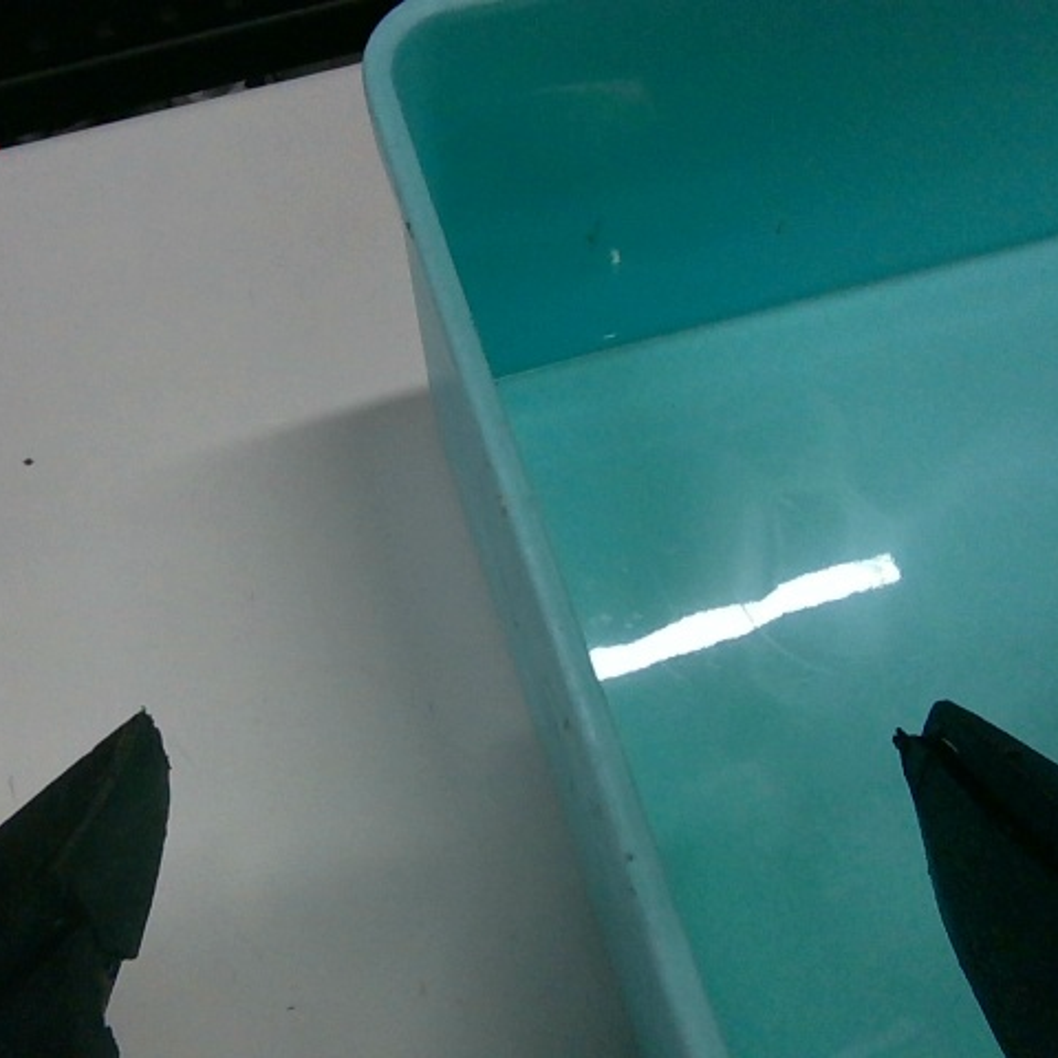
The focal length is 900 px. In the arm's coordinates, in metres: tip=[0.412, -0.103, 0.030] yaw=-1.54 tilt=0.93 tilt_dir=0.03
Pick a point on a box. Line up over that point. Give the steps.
Box: at (799, 441)
Spot straight below the gripper: (543, 753)
Gap right in the image ~ 0.071 m
Gap up in the image ~ 0.087 m
Image right, in the arm's axes = (cos(yaw), sin(yaw)) = (cos(-1.54), sin(-1.54)) = (0.031, -1.000)
Image up, in the arm's axes = (-sin(yaw), cos(yaw)) = (1.000, 0.031)
Move = gap right * image right + gap up * image up = 0.071 * (0.031, -1.000) + 0.087 * (1.000, 0.031) = (0.089, -0.068) m
Goal = tip + move = (0.412, -0.103) + (0.089, -0.068) = (0.501, -0.171) m
Distance to move = sqrt(0.089**2 + (-0.068)**2) = 0.112 m
Lined up already (within 0.02 m)? 0.112 >= 0.02, so no
